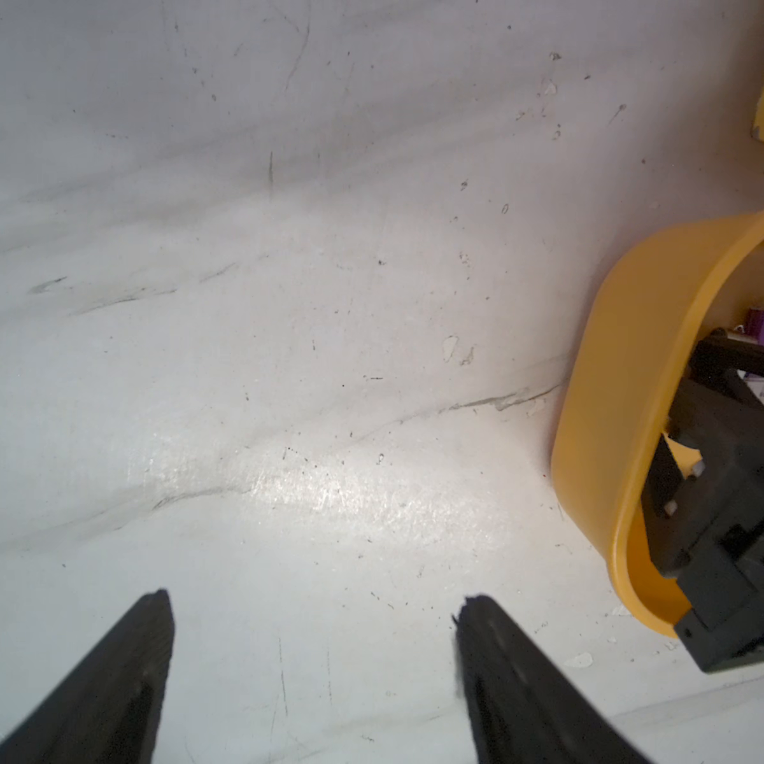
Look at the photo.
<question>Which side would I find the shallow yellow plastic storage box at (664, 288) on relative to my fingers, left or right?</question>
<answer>The answer is right.</answer>
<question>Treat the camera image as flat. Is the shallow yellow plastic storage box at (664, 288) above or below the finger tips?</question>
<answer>The shallow yellow plastic storage box at (664, 288) appears above the finger tips in the camera image.</answer>
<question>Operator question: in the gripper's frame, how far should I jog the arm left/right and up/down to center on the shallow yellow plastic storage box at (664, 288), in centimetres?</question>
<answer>Shift 12.1 centimetres right and 4.6 centimetres up.</answer>
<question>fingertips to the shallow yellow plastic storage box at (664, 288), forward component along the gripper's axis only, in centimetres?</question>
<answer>Close to 8.7 centimetres.</answer>
